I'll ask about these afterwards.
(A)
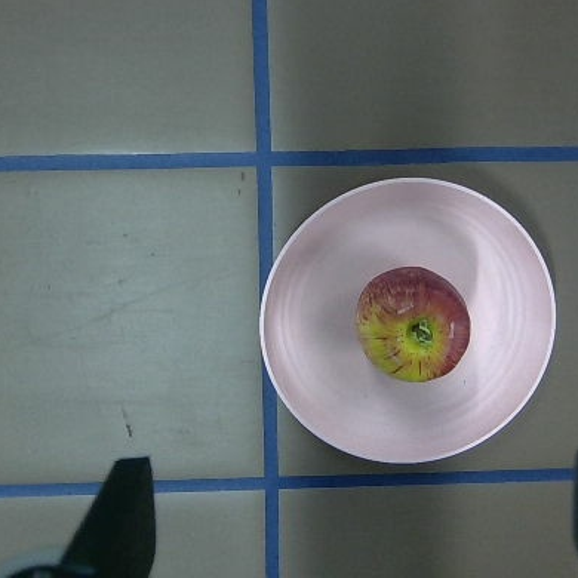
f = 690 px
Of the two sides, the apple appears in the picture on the right.
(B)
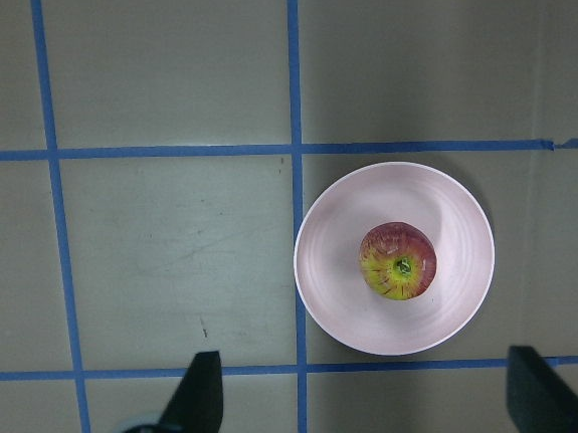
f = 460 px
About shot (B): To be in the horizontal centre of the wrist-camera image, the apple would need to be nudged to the left.
